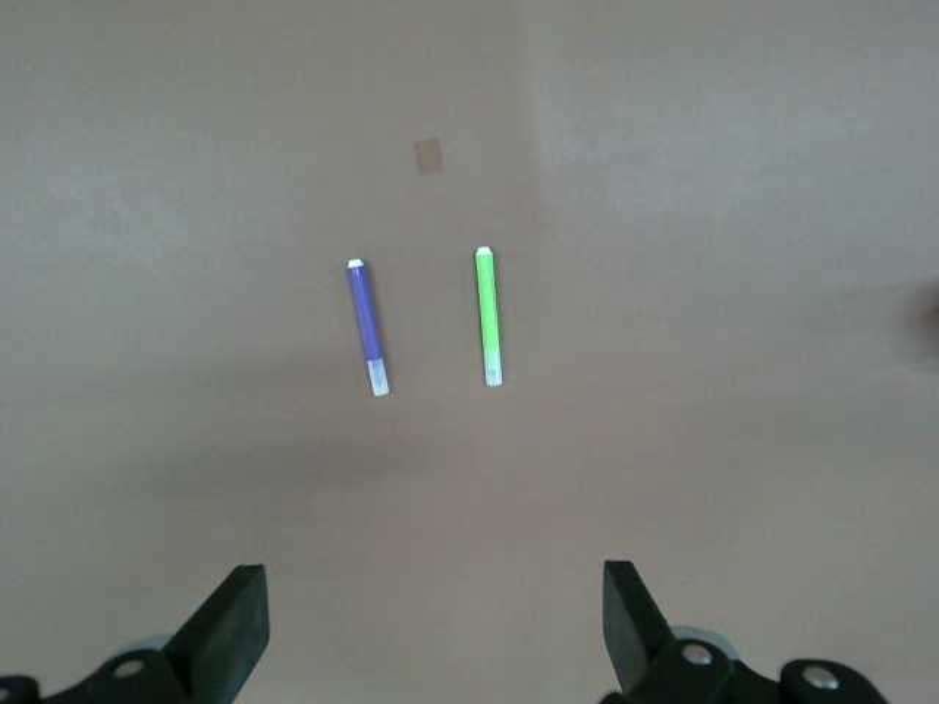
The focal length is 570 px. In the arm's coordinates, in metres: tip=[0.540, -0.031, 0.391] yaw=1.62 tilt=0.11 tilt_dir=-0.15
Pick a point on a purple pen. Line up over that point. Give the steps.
Purple pen: pixel (360, 285)
Going straight down, the gripper lands at: (472, 342)
Error right in the image ≈ -0.105 m
Error up in the image ≈ 0.058 m
Image right, in the arm's axes = (cos(yaw), sin(yaw)) = (cos(1.62), sin(1.62)) = (-0.049, 0.999)
Image up, in the arm's axes = (-sin(yaw), cos(yaw)) = (-0.999, -0.049)
Move = error right · image right + error up · image up = -0.105 · (-0.049, 0.999) + 0.058 · (-0.999, -0.049) = (-0.053, -0.108) m
Target = tip + move = (0.540, -0.031) + (-0.053, -0.108) = (0.487, -0.139) m
Distance to move = √((-0.053)² + (-0.108)²) = 0.120 m
Lined up already (within 0.02 m)? 0.120 ≥ 0.02, so no
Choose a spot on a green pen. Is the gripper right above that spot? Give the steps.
Green pen: pixel (484, 255)
Going straight down, the gripper lands at: (472, 342)
Error right in the image ≈ 0.014 m
Error up in the image ≈ 0.083 m
Image right, in the arm's axes = (cos(yaw), sin(yaw)) = (cos(1.62), sin(1.62)) = (-0.049, 0.999)
Image up, in the arm's axes = (-sin(yaw), cos(yaw)) = (-0.999, -0.049)
Move = error right · image right + error up · image up = 0.014 · (-0.049, 0.999) + 0.083 · (-0.999, -0.049) = (-0.084, 0.010) m
Target = tip + move = (0.540, -0.031) + (-0.084, 0.010) = (0.456, -0.021) m
Distance to move = √((-0.084)² + 0.010²) = 0.085 m
Lined up (within 0.02 m)? 0.085 ≥ 0.02, so no
